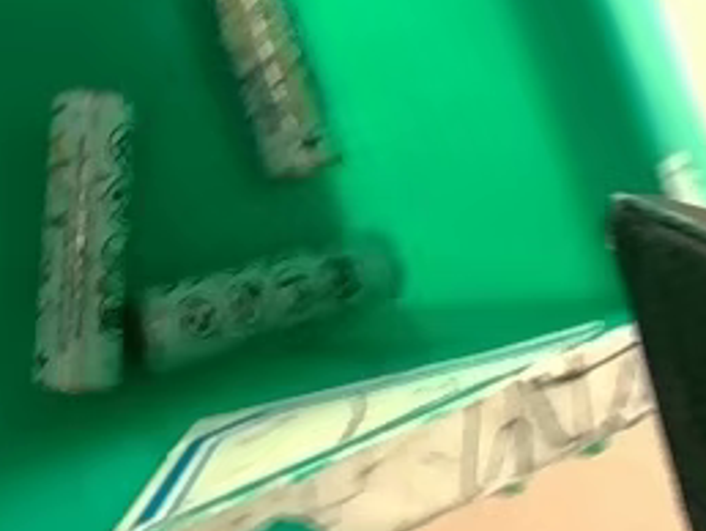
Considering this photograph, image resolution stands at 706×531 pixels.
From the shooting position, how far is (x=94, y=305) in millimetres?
178

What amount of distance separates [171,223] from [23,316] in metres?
0.033

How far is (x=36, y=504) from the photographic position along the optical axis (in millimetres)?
146

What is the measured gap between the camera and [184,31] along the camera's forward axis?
0.202 meters

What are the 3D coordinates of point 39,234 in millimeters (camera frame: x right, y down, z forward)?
(-54, -5, 183)

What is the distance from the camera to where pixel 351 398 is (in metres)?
0.147

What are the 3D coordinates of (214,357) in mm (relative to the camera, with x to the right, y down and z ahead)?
(-24, 16, 187)

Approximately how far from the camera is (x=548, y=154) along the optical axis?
0.562 ft

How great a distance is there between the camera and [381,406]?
13.9cm

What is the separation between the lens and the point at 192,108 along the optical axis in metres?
0.201

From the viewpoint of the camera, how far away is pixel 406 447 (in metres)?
0.132

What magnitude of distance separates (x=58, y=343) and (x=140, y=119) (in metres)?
0.046

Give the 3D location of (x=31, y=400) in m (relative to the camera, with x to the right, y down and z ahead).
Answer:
(-0.053, 0.023, 0.177)

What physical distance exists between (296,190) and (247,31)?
3.3 centimetres

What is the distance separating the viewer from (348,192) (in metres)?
0.209
